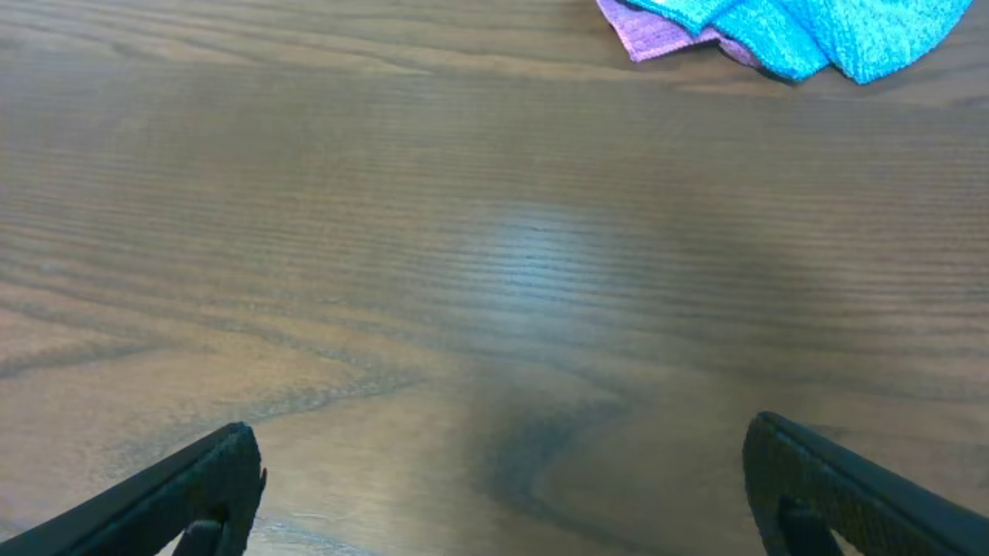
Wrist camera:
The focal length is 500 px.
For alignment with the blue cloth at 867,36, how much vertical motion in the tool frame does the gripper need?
Nudge it 7.8 cm up.

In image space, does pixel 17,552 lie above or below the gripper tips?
In the image, pixel 17,552 is below the gripper tips.

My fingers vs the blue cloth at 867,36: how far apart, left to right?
20.1 cm right or so.

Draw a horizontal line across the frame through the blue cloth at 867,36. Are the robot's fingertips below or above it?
In the frame, the robot's fingertips are below the blue cloth at 867,36.

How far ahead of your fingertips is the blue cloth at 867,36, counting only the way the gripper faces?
The blue cloth at 867,36 is 22.6 cm ahead.

